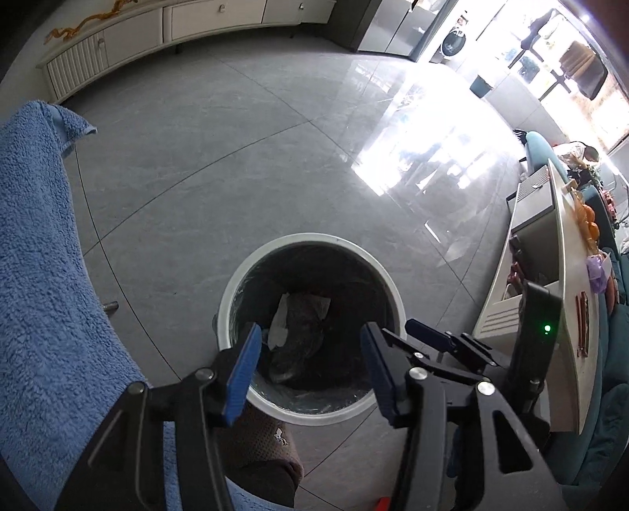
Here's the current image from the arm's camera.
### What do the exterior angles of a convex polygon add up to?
Taking one at each vertex, they add up to 360 degrees.

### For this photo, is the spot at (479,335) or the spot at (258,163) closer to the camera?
spot at (479,335)

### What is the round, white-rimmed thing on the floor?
A trash bin

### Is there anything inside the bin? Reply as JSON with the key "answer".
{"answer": "yes"}

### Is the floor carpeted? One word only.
No

